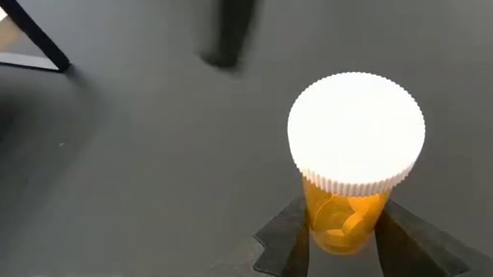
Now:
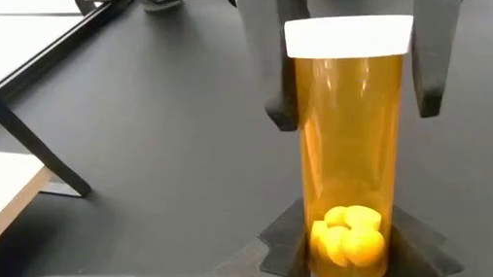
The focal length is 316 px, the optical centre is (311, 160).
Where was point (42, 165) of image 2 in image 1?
[4, 16]
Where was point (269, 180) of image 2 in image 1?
[281, 61]
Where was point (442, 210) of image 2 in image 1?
[474, 97]
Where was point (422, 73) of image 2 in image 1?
moved
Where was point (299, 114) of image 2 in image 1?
moved
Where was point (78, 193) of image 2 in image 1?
[54, 66]
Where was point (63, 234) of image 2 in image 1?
[40, 108]
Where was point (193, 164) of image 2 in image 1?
[190, 43]
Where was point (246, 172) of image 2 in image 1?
[254, 53]
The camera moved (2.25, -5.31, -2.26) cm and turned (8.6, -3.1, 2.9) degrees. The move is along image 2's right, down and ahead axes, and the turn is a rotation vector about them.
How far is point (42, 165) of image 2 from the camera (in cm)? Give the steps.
Match in image 1: (4, 16)
Lens distortion: small
Without the rotation = (4, 16) rotated by (-8.6, 3.1, -2.9) degrees = (44, 89)
Parallax in y = 89 - 165 = -76 px
Pixels from centre = 89 - 160 = -71 px
Depth = (focal length * move down - pixels from centre * move ahead) / parallax = (316 * (-5.31) - (-71) * (-2.26)) / (-76) = (-1677.96 - 160.46) / (-76) = -1838.42 / (-76) = 24.2 cm
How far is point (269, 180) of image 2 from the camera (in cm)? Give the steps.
Match in image 1: (281, 61)
Lens distortion: small
Without the rotation = (281, 61) rotated by (-8.6, 3.1, -2.9) degrees = (295, 113)
Parallax in y = 113 - 180 = -67 px
Pixels from centre = 113 - 160 = -47 px
Depth = (focal length * move down - pixels from centre * move ahead) / parallax = (316 * (-5.31) - (-47) * (-2.26)) / (-67) = (-1677.96 - 106.22) / (-67) = -1784.18 / (-67) = 26.6 cm
